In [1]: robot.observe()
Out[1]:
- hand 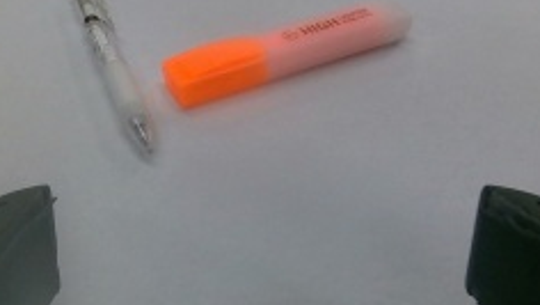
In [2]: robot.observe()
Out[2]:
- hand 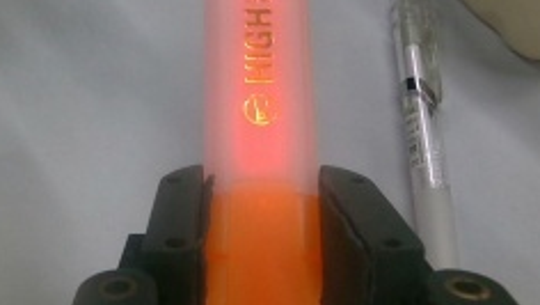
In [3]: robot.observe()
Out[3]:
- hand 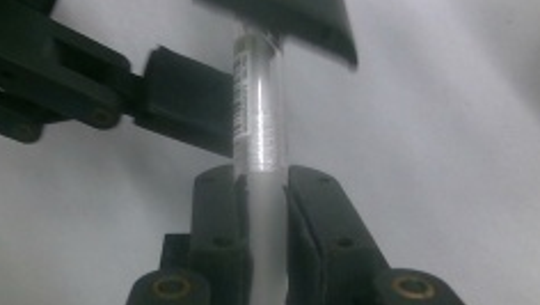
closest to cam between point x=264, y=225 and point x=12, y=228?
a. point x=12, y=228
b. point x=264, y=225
b.
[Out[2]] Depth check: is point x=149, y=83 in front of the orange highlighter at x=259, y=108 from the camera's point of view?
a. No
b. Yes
a.
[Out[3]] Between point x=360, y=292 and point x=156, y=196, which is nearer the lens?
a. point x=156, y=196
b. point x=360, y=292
b.
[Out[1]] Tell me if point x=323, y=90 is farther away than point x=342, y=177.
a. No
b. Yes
b.
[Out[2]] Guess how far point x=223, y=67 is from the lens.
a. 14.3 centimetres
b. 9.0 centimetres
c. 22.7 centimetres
b.
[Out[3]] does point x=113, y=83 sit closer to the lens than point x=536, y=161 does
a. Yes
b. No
a.
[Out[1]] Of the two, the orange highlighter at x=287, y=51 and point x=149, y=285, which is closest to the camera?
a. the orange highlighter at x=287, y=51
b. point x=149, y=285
b.
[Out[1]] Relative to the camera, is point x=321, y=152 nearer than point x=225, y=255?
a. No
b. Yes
a.
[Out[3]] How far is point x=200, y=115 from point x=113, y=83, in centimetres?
2.4 centimetres.
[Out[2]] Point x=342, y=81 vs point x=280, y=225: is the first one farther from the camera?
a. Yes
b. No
a.
